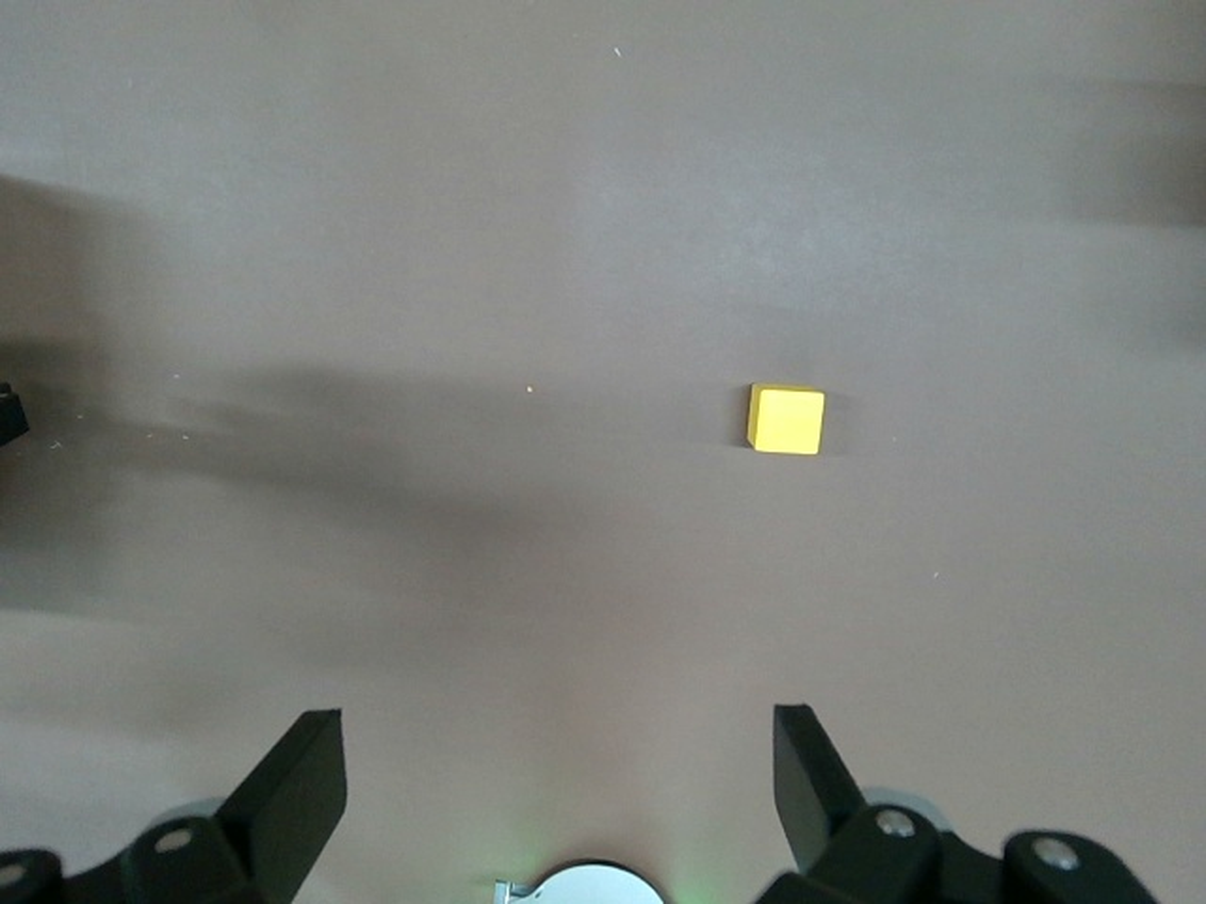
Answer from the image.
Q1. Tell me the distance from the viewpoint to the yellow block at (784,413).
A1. About 57.1cm.

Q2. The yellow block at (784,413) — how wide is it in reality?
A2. About 5.4cm.

